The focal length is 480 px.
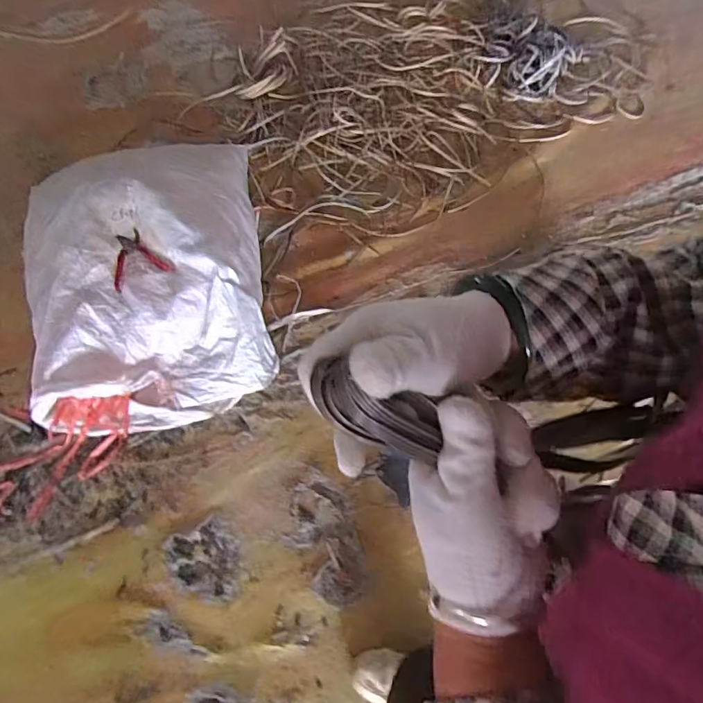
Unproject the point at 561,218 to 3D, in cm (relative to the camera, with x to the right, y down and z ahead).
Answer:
(65.5, -41.4, 150.5)

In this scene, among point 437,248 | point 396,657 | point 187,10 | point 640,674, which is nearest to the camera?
point 640,674

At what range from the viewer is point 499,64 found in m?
1.777

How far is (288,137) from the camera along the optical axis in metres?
1.666

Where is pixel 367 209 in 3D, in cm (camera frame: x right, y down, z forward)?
(5.2, -45.8, 154.9)

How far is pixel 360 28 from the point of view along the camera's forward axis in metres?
1.944

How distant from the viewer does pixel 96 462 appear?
1.209m

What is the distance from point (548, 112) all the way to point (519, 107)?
0.102 meters

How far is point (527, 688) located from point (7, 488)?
4.436ft

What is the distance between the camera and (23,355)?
1369mm

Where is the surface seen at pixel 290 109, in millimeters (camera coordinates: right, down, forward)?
(-218, -857, 1709)

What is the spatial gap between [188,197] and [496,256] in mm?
923

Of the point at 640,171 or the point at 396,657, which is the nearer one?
the point at 396,657

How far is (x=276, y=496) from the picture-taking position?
1.154m

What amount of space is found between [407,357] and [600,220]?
1548 mm

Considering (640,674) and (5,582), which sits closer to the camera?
(640,674)

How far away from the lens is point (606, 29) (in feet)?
6.324

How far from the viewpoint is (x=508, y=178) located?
158.9 centimetres

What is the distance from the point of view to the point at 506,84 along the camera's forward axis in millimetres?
1747

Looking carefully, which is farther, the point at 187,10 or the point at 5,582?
the point at 187,10

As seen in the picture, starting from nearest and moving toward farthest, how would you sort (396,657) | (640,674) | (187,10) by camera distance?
1. (640,674)
2. (396,657)
3. (187,10)

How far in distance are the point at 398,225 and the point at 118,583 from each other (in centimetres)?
122.2

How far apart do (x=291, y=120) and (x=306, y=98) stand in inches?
4.23
